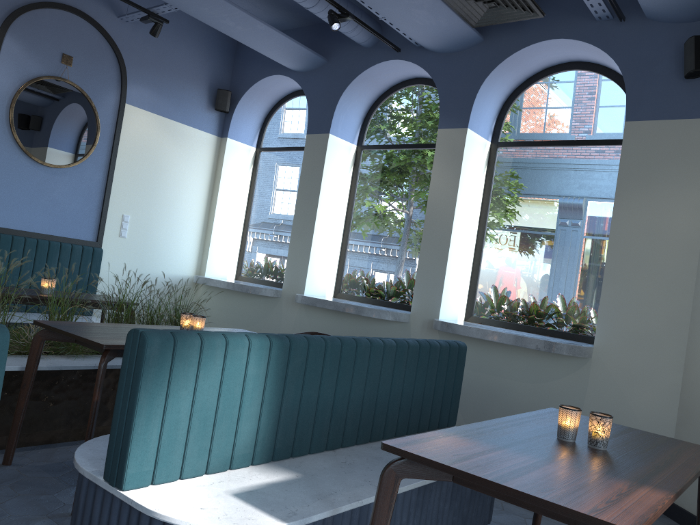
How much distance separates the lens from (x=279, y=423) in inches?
94.6

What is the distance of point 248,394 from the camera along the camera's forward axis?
2251mm

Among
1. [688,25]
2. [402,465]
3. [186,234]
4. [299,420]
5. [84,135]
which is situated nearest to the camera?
[402,465]

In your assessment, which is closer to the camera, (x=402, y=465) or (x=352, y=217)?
(x=402, y=465)

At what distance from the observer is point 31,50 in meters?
5.55

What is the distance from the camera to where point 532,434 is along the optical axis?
2209 mm

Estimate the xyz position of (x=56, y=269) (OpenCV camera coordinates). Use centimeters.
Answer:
(-284, 7, 587)

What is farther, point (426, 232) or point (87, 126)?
point (87, 126)

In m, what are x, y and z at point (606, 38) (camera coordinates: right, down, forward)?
(1.96, -1.71, 4.63)

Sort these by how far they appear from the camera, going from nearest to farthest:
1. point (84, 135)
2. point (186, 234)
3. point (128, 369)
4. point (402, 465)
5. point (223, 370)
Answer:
point (402, 465) → point (128, 369) → point (223, 370) → point (84, 135) → point (186, 234)

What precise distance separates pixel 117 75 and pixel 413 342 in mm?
4719

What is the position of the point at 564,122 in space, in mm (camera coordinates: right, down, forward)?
(1868, -1220, 5266)

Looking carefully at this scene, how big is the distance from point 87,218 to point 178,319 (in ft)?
6.89

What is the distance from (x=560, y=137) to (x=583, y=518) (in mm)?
4409

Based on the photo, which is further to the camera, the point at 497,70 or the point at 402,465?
the point at 497,70

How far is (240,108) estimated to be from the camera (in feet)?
23.9

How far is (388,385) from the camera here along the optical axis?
9.78ft

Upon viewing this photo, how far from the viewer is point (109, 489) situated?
6.30ft

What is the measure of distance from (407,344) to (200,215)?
4693 millimetres

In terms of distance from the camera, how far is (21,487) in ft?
9.45

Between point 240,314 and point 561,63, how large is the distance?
4.11 meters

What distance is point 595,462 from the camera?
1927 millimetres

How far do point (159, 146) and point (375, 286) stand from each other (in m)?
2.84
